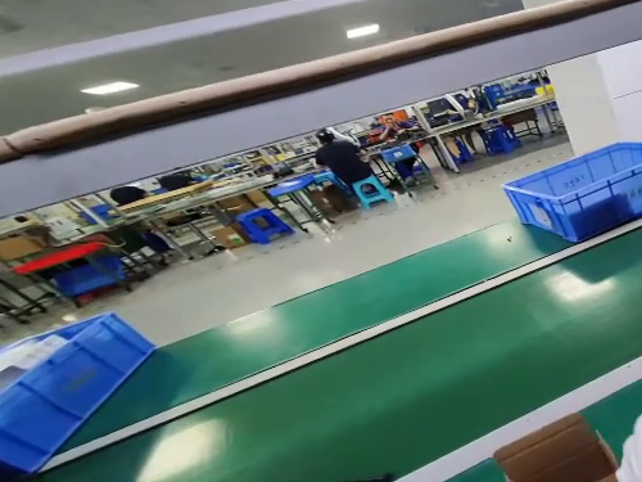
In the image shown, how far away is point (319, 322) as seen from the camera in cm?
122.1

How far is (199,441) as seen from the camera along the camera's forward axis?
3.028 feet

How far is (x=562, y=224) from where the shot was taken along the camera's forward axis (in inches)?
34.22

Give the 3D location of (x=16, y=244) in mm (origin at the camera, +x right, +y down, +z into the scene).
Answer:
(-4300, 86, 9640)

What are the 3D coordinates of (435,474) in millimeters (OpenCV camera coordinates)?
(127, 390, 506)

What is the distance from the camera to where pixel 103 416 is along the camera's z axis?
48.27 inches

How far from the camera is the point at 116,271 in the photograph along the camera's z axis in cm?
959.7

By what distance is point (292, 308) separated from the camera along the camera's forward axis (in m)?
1.42

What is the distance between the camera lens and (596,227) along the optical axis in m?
0.85

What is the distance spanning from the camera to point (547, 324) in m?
0.66

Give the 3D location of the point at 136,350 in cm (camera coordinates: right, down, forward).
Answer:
(-46.1, 41.2, 154.0)

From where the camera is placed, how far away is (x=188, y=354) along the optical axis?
4.620ft
